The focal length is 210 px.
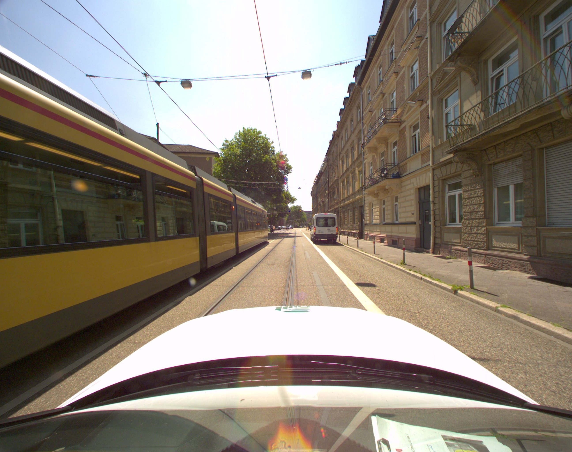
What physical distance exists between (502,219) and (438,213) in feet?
8.19

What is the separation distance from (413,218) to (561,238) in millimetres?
6493

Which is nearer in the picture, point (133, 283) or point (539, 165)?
point (133, 283)

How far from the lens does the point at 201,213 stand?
6.10 meters

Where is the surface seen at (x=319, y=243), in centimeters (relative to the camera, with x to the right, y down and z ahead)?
(249, 159, 1819)

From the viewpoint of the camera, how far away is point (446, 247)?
9278 mm

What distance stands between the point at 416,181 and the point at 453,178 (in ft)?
7.54

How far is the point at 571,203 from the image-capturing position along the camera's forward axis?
523cm

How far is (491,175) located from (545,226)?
2.37m

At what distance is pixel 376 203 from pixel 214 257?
1414cm

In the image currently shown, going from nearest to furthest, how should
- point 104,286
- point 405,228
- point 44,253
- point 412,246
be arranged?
point 44,253, point 104,286, point 412,246, point 405,228

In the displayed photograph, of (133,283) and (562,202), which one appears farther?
(562,202)

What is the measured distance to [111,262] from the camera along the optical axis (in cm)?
308

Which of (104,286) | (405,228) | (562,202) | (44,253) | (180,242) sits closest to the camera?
(44,253)

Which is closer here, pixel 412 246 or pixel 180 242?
pixel 180 242

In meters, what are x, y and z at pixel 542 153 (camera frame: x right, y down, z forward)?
(6.84, -1.92, 5.80)

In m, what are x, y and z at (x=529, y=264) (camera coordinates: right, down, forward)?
(6.58, 1.09, 5.87)

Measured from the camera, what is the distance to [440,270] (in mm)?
6726

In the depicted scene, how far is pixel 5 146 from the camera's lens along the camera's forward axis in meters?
2.02

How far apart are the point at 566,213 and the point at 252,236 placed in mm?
11970

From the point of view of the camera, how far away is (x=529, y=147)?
19.5 feet

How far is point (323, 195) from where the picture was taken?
169 ft

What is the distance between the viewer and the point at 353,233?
24450mm
